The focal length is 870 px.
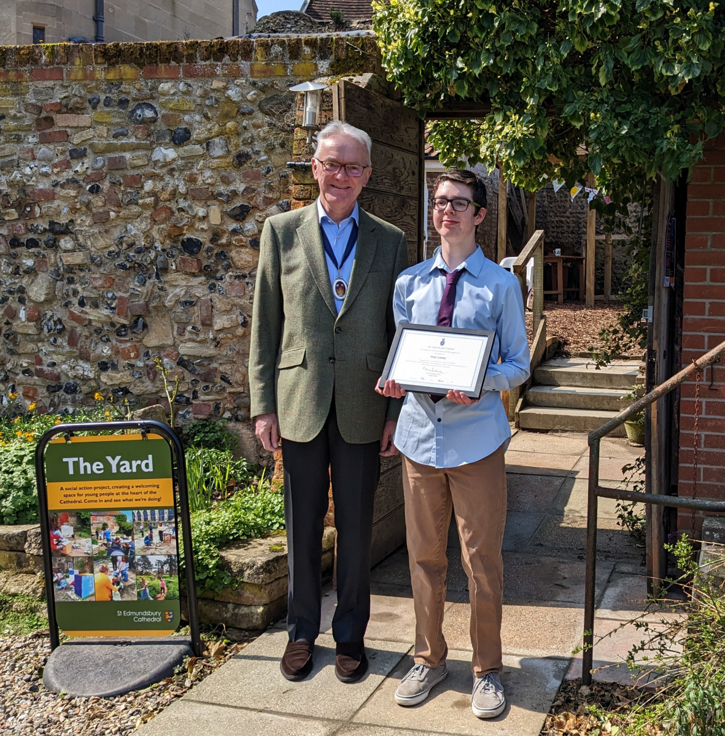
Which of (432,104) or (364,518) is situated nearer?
(364,518)

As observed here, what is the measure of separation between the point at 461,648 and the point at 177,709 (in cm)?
123

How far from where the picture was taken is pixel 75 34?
15812 millimetres

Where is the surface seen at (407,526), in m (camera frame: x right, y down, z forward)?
(0.18, 0.61, 3.34)

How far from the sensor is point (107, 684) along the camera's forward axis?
354 centimetres

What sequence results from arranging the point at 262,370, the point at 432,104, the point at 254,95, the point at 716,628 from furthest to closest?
the point at 254,95 → the point at 432,104 → the point at 262,370 → the point at 716,628

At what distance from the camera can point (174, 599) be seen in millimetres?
3730

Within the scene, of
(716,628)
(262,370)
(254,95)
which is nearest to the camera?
(716,628)

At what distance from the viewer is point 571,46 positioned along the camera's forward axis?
3637mm

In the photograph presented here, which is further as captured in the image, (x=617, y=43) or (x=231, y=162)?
(x=231, y=162)

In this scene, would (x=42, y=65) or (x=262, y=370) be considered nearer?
(x=262, y=370)

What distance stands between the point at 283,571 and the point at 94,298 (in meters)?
3.38

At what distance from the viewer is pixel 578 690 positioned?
334 centimetres

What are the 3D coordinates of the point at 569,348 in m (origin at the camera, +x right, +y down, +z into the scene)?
(2.65, -0.25, 11.07)

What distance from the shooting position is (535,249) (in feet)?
33.6

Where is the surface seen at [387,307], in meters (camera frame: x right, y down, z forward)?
(0.10, -0.25, 3.55)

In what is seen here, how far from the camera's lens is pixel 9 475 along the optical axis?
5219 mm

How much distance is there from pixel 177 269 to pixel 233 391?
1.00m

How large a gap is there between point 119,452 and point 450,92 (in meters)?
2.37

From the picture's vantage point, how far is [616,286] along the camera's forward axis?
1788 cm

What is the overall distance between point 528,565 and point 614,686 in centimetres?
158

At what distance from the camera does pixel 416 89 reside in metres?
4.39

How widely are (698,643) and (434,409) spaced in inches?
46.7
